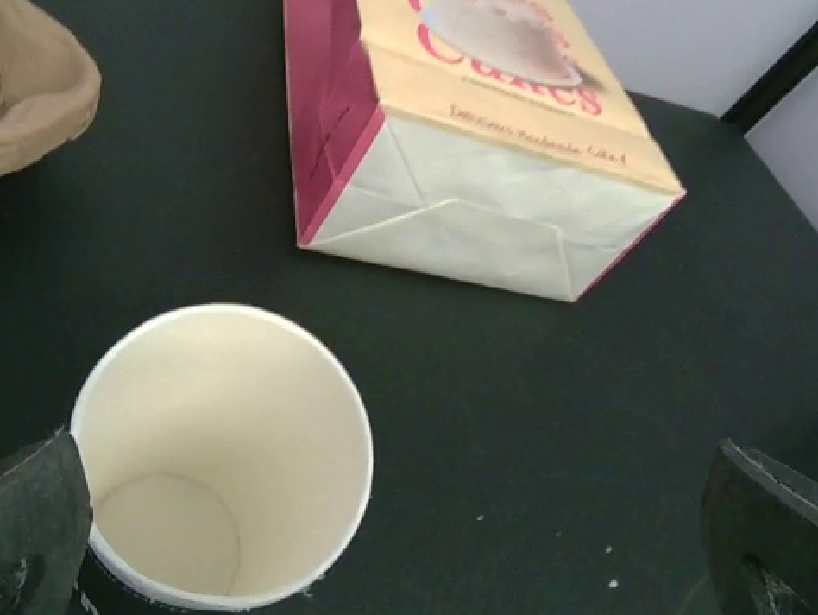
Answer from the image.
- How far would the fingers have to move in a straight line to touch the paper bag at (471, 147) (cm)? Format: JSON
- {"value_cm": 26.8}
